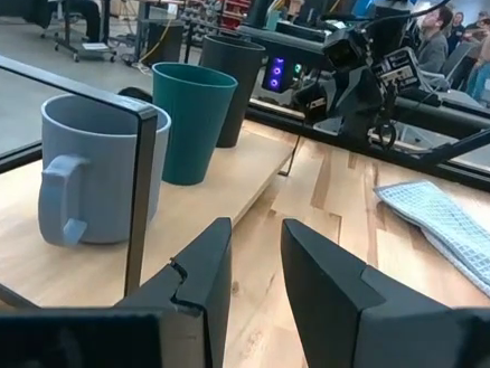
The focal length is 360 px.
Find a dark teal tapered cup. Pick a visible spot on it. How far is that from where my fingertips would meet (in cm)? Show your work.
Where the fingertips would meet: at (258, 233), depth ~ 11.0 cm
Dark teal tapered cup: at (192, 88), depth ~ 32.2 cm
Forward = object depth - fingertip depth = 32.2 - 11.0 = 21.2 cm
Right of the fingertips ~ -3.8 cm
Down from the fingertips ~ -9.1 cm
Total distance = sqrt(forward**2 + right**2 + down**2) = sqrt(21.2**2 + (-3.8)**2 + (-9.1)**2) = 23.4 cm
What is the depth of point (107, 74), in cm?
402.8
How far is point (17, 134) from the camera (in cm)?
238.8
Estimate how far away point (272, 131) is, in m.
0.734
